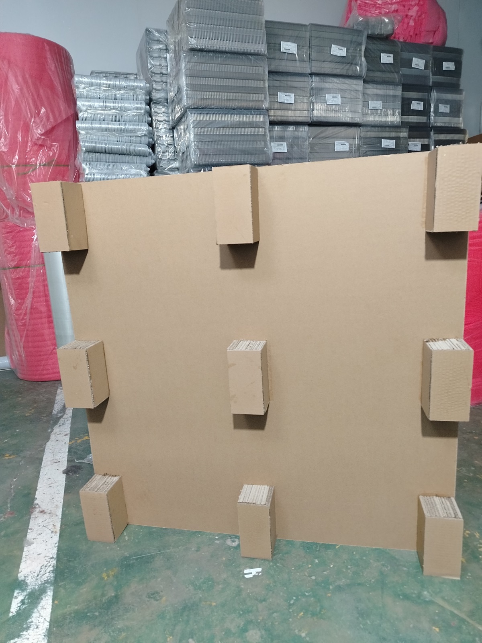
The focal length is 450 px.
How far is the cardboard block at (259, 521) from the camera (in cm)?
139.3
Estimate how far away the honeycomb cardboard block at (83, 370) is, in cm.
140.0
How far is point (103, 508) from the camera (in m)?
1.457
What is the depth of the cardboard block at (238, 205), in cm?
118.1
